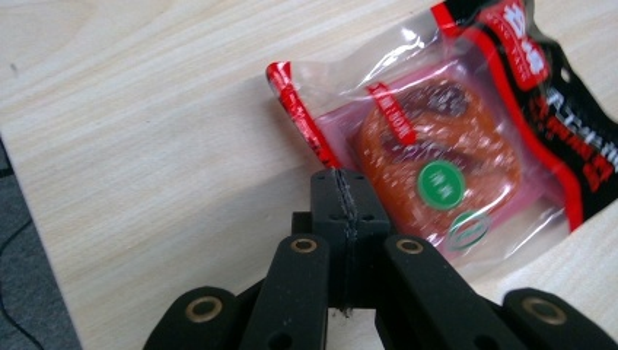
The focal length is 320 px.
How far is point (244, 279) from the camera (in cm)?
12.0
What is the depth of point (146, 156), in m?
0.126
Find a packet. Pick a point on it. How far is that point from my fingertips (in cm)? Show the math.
Where the fingertips would meet: at (336, 196), depth ≈ 11.4 cm
Packet: at (455, 111), depth ≈ 13.0 cm
Ahead = object depth - fingertip depth = 13.0 - 11.4 = 1.6 cm
Right of the fingertips ≈ 5.1 cm
Down from the fingertips ≈ -3.4 cm
Straight-line distance = √(ahead² + right² + down²) = √(1.6² + 5.1² + (-3.4)²) = 6.3 cm
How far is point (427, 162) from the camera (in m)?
0.124
